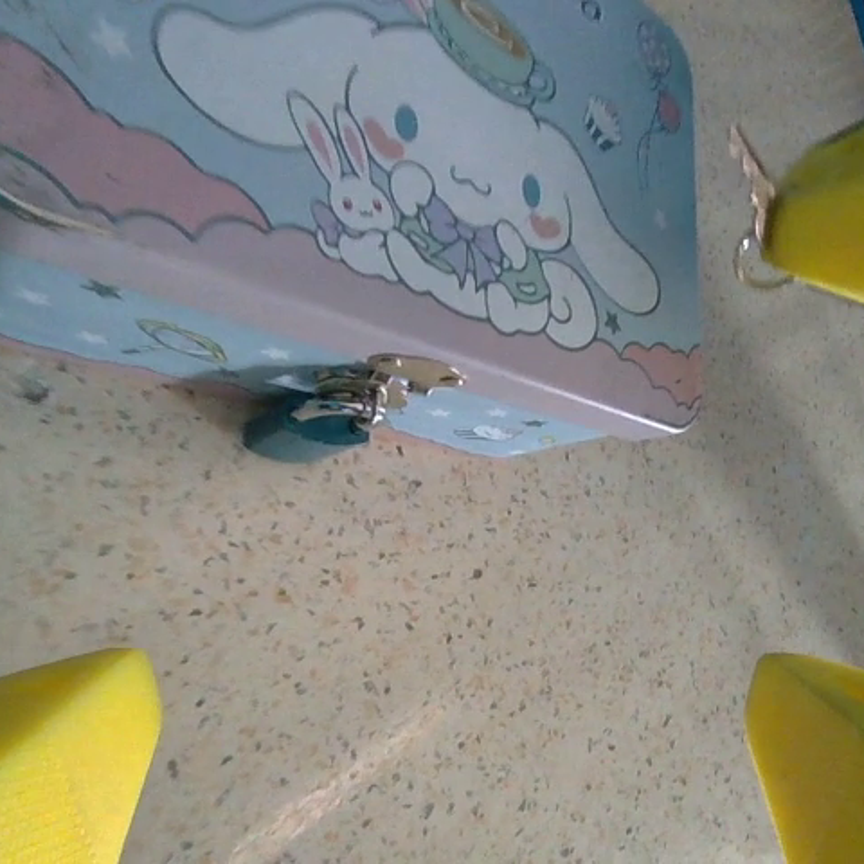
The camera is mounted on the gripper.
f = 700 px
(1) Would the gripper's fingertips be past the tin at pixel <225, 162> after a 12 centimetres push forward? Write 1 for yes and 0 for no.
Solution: 1
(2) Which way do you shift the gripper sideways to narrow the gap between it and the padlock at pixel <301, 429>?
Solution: Left.
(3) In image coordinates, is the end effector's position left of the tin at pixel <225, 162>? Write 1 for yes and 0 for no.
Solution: 0
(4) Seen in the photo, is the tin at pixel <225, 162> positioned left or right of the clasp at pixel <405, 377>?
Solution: Left.
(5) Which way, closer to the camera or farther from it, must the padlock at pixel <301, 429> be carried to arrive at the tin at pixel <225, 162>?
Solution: Closer.
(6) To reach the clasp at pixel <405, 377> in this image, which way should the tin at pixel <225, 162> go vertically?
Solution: Down.
